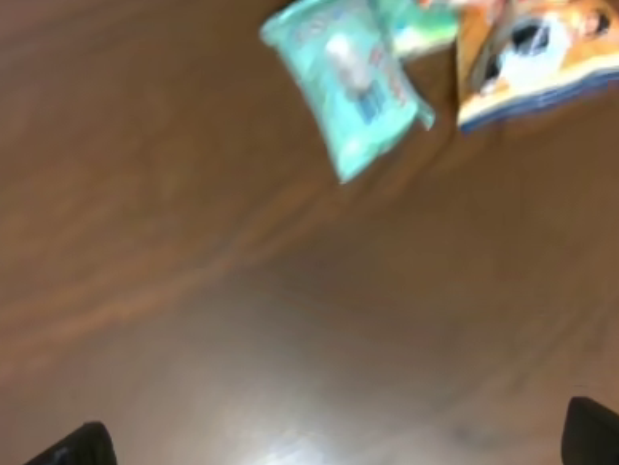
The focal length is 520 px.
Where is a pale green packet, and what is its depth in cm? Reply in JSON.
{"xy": [324, 35], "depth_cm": 35.4}
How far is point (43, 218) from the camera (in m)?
0.389
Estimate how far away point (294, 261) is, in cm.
39.5
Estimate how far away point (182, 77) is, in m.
0.386
